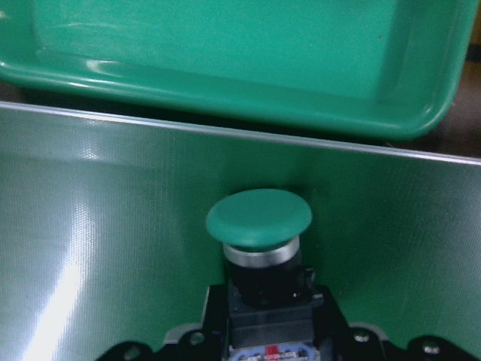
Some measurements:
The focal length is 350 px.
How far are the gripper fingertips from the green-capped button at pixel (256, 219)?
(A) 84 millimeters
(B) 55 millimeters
(B) 55 millimeters

